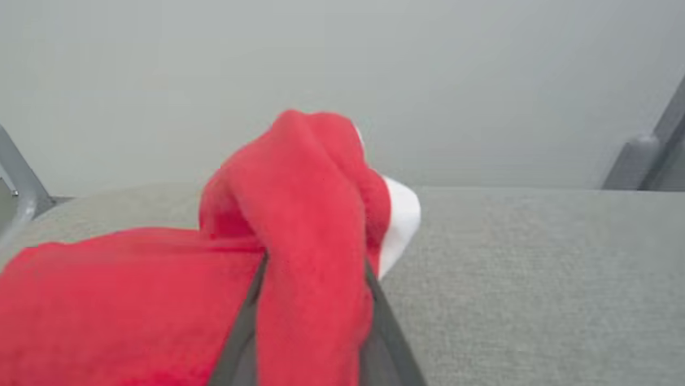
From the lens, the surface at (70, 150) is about 61.7cm away.
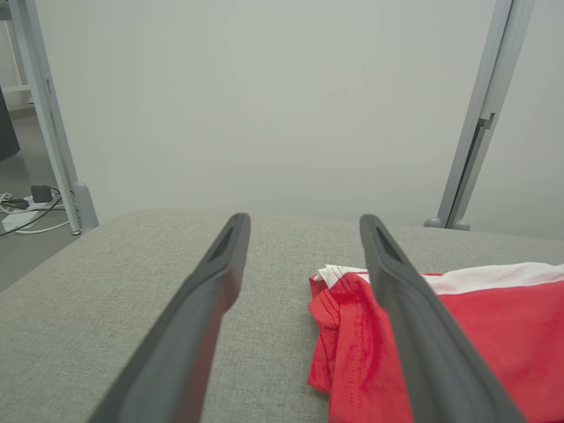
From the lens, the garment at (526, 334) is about 19.5cm away.
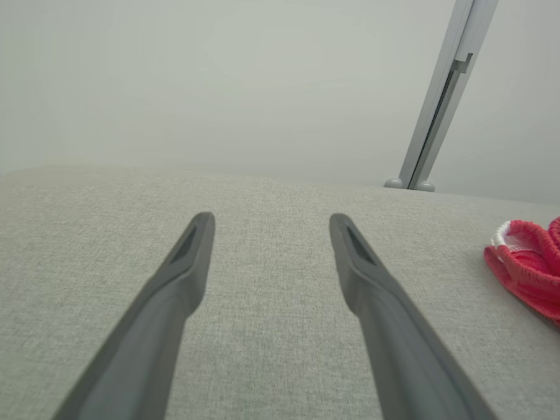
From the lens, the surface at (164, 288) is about 7.3cm away.
